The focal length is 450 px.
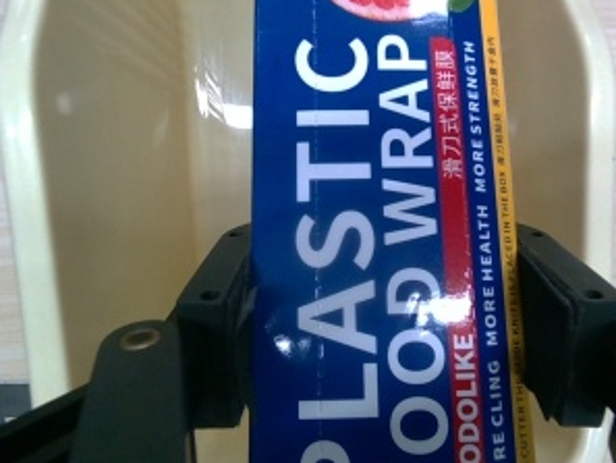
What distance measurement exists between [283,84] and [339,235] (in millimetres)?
33

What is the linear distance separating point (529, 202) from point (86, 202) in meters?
0.150

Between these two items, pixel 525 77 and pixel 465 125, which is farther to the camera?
pixel 525 77

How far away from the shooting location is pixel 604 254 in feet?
0.430

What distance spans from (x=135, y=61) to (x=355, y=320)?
0.523 ft

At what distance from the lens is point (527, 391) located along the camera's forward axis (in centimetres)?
8.2

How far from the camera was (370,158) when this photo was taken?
0.088 m

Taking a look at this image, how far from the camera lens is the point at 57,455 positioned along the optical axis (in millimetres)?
63

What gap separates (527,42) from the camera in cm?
15.3

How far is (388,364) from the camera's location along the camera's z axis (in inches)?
3.24

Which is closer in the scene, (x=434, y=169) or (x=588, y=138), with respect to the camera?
(x=434, y=169)

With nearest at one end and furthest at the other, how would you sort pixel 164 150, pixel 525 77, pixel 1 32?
pixel 1 32 < pixel 525 77 < pixel 164 150

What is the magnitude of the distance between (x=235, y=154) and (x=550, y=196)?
0.179 metres

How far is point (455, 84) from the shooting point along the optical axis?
91 mm

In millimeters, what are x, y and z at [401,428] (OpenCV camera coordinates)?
(17, 36, 80)

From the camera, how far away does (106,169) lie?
0.518 ft

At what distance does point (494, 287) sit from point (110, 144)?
5.42 inches

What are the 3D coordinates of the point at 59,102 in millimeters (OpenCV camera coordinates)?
(-69, -36, 130)

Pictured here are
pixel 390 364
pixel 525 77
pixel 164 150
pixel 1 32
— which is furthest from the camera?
pixel 164 150

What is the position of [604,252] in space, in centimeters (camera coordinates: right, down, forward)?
(9.1, 0.6, 13.1)

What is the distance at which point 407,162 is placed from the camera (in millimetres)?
88

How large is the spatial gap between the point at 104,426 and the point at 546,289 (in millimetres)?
69

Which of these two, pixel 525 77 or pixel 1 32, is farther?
pixel 525 77
